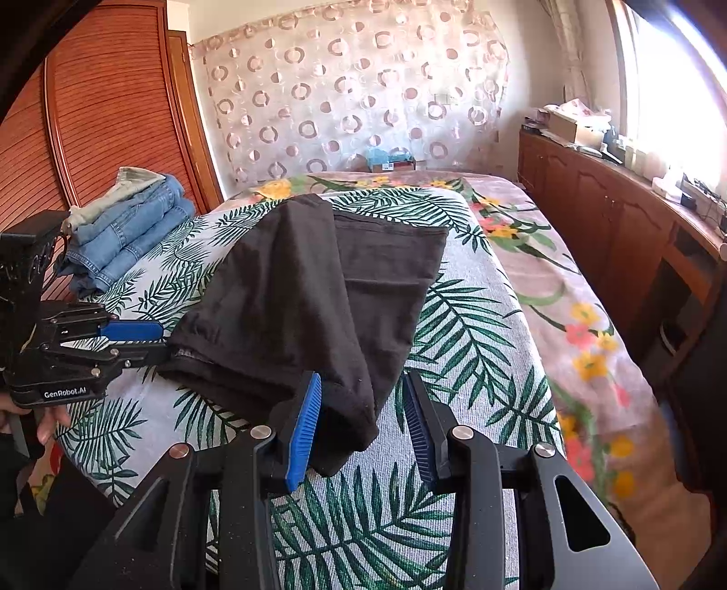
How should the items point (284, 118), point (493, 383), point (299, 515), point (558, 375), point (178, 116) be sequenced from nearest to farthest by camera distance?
1. point (299, 515)
2. point (493, 383)
3. point (558, 375)
4. point (178, 116)
5. point (284, 118)

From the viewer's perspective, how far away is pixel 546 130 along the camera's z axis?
1.149 metres

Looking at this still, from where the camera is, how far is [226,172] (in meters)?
1.859

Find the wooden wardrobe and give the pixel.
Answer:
(113, 113)

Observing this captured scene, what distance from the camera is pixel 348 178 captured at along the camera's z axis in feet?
4.205

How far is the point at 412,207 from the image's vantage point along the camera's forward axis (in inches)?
15.69

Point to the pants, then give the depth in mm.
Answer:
(309, 290), 223 mm

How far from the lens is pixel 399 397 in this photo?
0.604ft

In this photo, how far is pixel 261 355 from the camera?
0.195 m

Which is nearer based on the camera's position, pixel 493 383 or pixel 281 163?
pixel 493 383

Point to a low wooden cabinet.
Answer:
(613,218)

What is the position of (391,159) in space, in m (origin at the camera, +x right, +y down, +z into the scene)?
(0.204, -1.024, 1.662)

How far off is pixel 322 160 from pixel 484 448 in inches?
82.59

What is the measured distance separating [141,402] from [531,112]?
2.217 metres

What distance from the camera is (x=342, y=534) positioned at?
0.375 ft

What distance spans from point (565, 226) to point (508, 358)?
1.459m

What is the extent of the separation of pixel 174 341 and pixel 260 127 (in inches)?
81.50

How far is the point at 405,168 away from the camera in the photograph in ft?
5.307

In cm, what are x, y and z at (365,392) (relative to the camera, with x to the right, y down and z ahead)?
(0.3, 5.0, 16.8)

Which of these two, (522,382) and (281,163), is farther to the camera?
(281,163)
